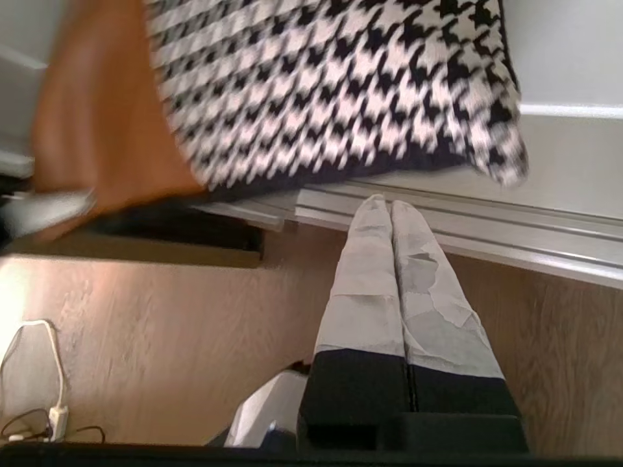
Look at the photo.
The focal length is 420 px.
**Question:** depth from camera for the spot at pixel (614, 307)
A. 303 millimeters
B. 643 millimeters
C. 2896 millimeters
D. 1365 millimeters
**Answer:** B. 643 millimeters

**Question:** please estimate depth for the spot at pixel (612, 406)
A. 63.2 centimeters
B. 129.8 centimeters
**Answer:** A. 63.2 centimeters

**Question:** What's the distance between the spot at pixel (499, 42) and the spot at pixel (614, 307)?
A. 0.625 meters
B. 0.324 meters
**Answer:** A. 0.625 meters

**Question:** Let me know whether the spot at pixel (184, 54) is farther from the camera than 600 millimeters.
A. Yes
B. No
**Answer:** B. No

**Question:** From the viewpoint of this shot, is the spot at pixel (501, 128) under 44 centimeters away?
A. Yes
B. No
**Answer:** A. Yes

